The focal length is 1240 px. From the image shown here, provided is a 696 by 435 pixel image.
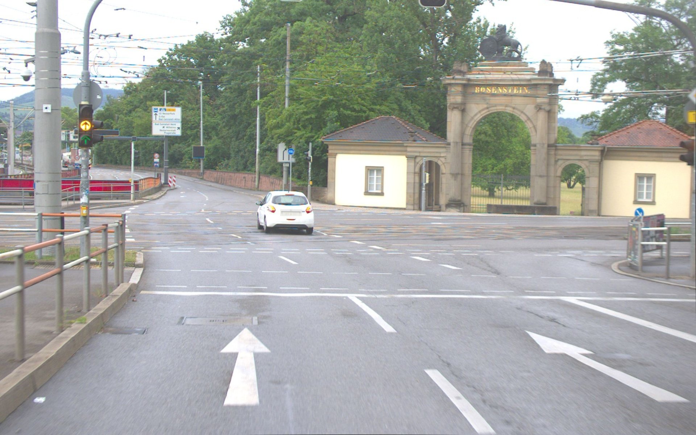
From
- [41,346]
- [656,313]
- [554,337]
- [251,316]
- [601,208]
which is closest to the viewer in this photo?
[41,346]

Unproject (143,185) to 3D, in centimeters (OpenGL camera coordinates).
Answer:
(-1117, 152, -6857)

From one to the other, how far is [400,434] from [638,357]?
513cm

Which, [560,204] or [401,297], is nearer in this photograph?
[401,297]

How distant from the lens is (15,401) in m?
8.70

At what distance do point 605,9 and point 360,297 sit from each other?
8.48 m

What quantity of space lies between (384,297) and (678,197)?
5493 centimetres

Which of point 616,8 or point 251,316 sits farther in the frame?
point 616,8

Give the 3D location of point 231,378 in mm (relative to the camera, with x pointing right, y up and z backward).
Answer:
(-991, -1429, -10773)

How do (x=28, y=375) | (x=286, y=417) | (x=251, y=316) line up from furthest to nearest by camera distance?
(x=251, y=316), (x=28, y=375), (x=286, y=417)

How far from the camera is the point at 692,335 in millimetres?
14988

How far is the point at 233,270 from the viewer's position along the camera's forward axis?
25782 millimetres

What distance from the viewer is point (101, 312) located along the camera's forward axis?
48.5 feet

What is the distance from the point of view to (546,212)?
6456 cm

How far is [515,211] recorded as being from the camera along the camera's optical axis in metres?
63.7

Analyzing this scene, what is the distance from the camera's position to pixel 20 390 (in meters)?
9.12

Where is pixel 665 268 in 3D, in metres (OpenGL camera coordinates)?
(7.80, -1.33, -30.29)

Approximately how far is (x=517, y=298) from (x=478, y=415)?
11397 mm

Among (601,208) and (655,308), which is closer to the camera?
(655,308)

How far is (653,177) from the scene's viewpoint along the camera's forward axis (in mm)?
71910

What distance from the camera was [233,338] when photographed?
13.6 metres

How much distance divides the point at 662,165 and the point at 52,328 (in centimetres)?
6206

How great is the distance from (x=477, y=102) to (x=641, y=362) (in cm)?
6120
